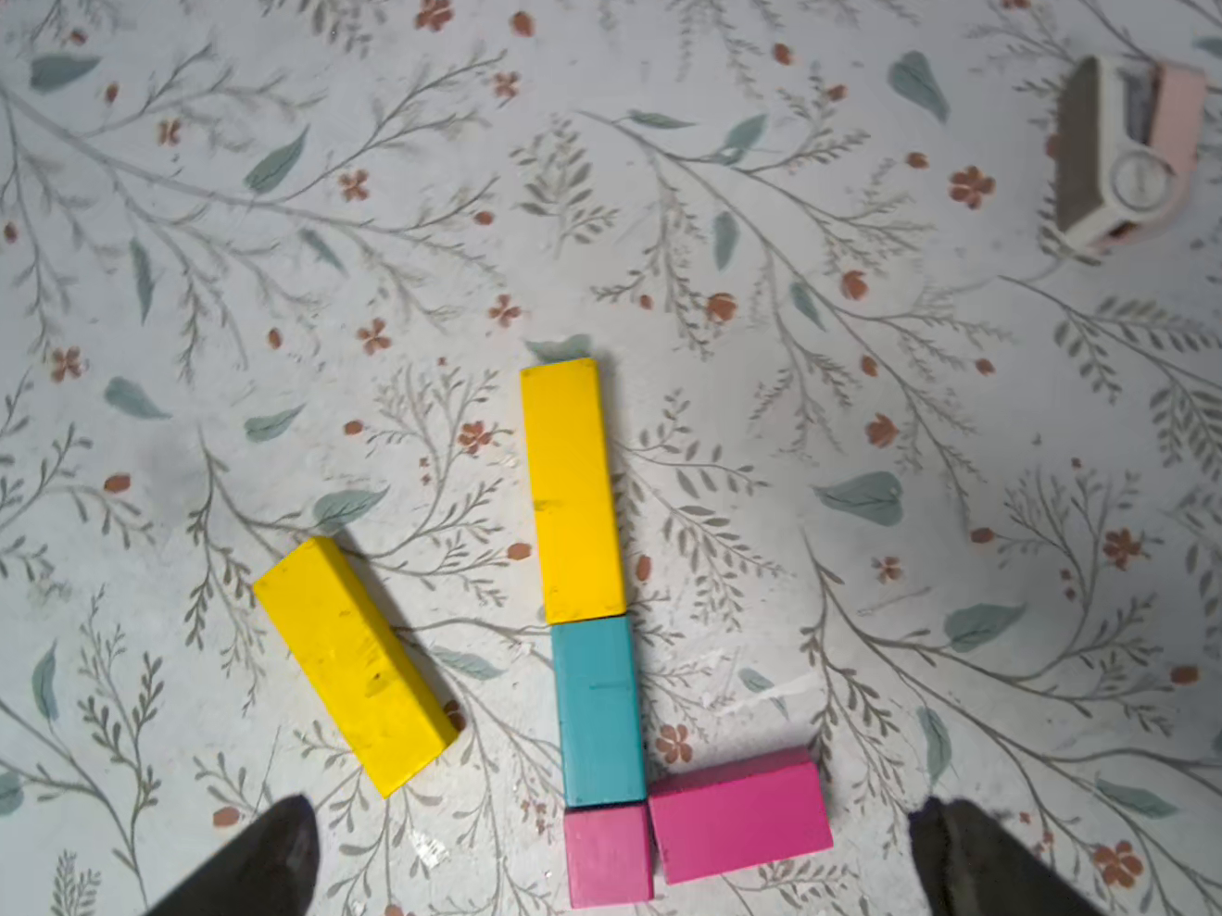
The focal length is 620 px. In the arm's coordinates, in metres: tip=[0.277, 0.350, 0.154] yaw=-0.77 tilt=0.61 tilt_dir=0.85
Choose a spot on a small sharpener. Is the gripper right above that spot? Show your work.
Small sharpener: pixel (1124, 155)
Where the gripper would land: (648, 682)
Gap right in the image ≈ 0.169 m
Gap up in the image ≈ 0.178 m
Image right, in the arm's axes = (cos(yaw), sin(yaw)) = (cos(-0.77), sin(-0.77)) = (0.718, -0.696)
Image up, in the arm's axes = (-sin(yaw), cos(yaw)) = (0.696, 0.718)
Move = gap right * image right + gap up * image up = 0.169 * (0.718, -0.696) + 0.178 * (0.696, 0.718) = (0.245, 0.010) m
Goal = tip + move = (0.277, 0.350) + (0.245, 0.010) = (0.522, 0.360) m
Length of the move = sqrt(0.245^2 + 0.010^2) = 0.245 m
Lined up (within 0.02 m)? 0.245 >= 0.02, so no
